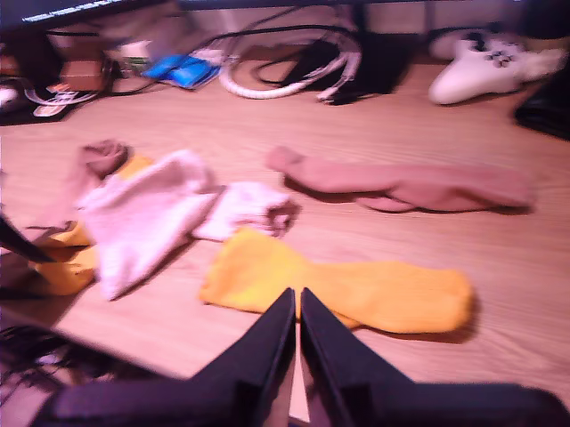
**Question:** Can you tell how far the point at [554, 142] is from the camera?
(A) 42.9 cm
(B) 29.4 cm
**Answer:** A

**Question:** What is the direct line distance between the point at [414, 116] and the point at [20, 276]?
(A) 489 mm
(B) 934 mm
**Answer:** A

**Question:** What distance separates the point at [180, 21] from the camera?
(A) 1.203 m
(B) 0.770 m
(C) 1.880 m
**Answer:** B

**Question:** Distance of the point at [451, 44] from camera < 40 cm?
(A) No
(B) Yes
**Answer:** A

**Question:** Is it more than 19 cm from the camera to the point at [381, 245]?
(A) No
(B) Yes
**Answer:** B

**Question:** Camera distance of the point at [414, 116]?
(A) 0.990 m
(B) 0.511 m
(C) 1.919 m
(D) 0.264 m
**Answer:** B

